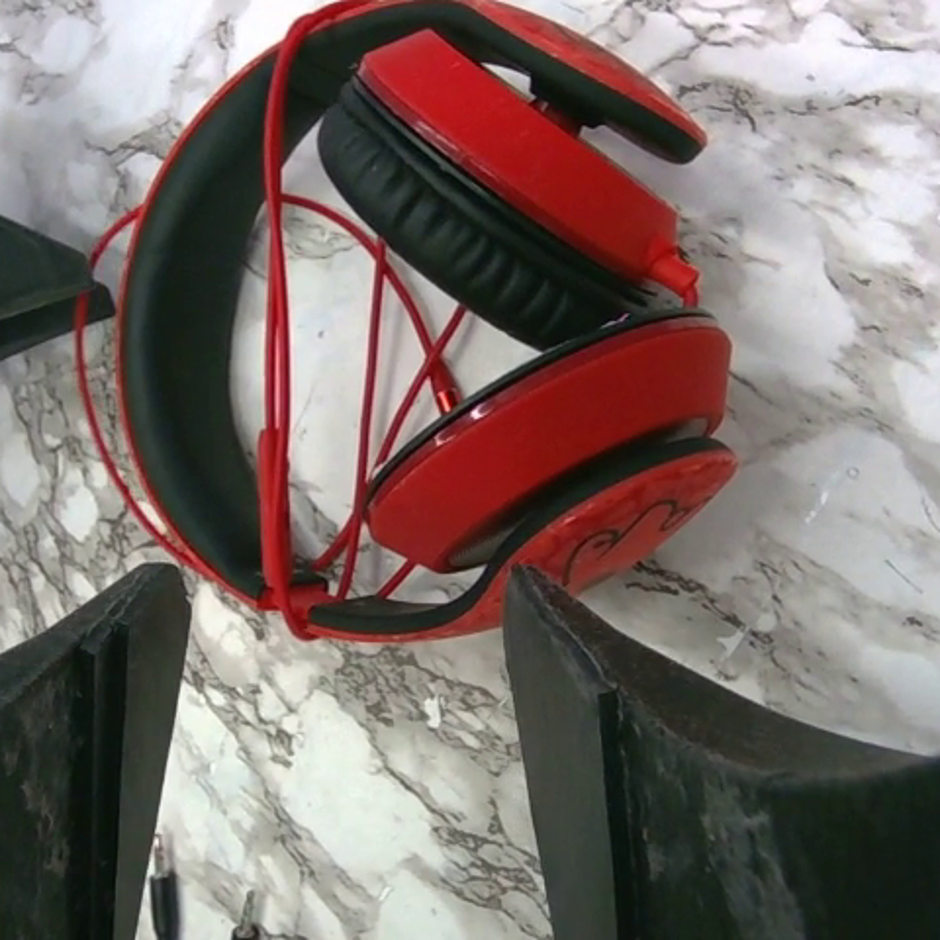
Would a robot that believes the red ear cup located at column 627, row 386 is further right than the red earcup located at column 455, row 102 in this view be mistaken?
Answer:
No
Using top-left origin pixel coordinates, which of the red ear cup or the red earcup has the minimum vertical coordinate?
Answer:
The red earcup
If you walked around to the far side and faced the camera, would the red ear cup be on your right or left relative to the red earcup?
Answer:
Left
